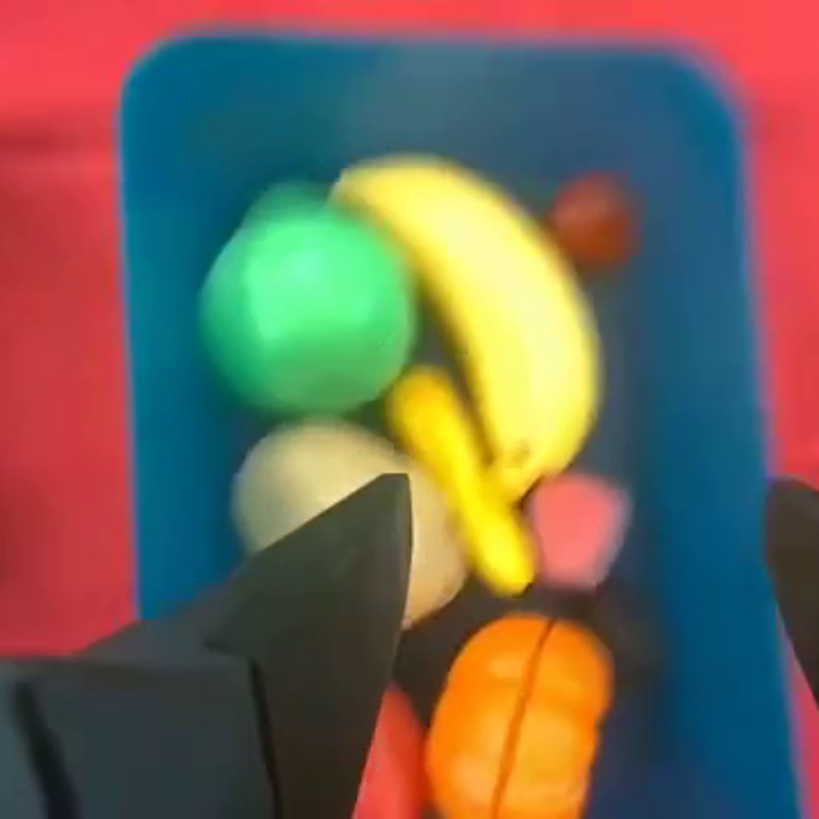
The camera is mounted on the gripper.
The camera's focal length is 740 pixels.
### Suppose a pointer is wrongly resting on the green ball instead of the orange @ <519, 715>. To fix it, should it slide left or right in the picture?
Right.

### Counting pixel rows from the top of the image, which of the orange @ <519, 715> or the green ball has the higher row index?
The orange.

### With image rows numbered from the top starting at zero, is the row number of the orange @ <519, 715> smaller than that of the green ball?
No.

